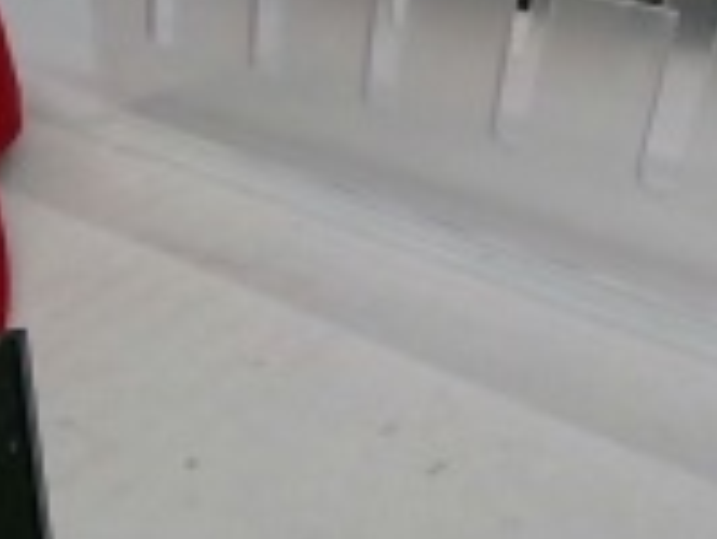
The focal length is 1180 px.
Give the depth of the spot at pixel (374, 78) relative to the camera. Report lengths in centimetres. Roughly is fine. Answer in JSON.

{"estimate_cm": 31}

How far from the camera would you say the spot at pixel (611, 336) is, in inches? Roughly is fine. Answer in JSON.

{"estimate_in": 10}

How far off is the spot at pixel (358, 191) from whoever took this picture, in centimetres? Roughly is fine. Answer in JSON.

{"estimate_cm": 32}

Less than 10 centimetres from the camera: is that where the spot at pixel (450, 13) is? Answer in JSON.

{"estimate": false}

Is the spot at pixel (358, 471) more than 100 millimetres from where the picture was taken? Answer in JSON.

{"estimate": true}

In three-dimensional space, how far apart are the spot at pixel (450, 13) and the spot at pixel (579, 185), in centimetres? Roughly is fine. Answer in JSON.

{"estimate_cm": 5}

